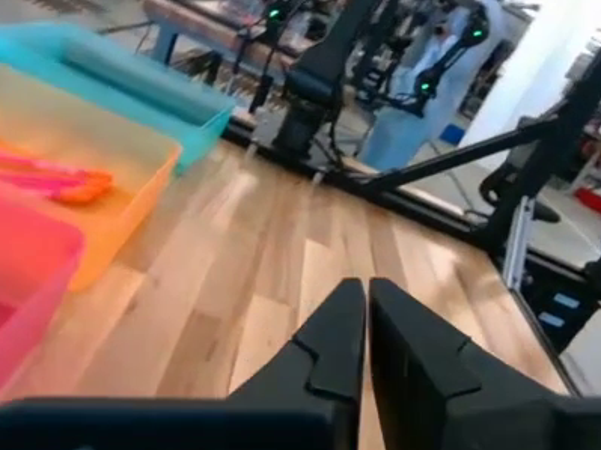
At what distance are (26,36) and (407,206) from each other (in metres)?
0.556

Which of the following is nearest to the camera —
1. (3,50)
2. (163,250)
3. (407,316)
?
(407,316)

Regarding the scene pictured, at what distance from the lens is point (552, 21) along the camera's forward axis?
3397mm

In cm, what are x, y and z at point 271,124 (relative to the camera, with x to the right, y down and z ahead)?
(-4.5, -16.2, 78.6)

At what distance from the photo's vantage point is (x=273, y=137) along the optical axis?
2.471ft

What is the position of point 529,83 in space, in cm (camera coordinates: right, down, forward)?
(172.4, -106.5, 354.8)

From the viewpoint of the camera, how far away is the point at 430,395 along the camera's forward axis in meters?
0.065

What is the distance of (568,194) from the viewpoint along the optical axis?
15.879 ft

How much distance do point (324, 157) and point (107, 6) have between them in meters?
4.552

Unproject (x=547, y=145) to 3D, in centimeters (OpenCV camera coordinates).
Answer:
(37.0, -11.9, 70.5)

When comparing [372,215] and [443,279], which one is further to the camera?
[372,215]

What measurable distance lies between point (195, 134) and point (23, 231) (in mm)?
282

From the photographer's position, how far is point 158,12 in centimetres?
165.9

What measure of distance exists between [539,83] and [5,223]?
154.73 inches

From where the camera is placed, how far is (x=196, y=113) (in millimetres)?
712

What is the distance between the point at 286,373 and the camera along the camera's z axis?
0.212ft

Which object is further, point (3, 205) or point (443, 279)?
point (443, 279)

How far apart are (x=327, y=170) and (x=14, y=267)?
486 millimetres

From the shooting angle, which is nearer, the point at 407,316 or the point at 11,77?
the point at 407,316

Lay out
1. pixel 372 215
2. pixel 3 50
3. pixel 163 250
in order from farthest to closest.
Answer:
pixel 372 215 > pixel 3 50 > pixel 163 250

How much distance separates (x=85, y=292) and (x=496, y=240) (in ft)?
2.054

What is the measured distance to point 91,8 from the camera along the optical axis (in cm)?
427.8

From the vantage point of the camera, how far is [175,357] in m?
0.338
